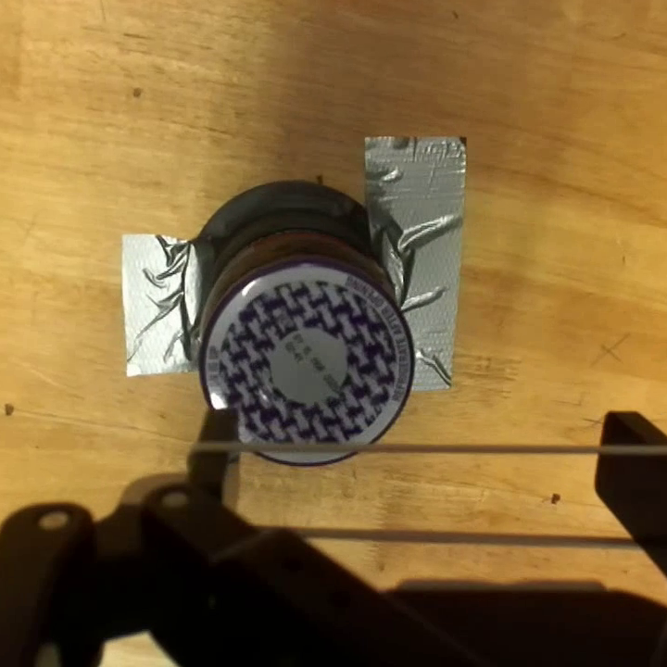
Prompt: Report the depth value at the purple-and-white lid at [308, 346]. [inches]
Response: 8.0 in.

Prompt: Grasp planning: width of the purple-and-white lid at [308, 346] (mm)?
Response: 63 mm.

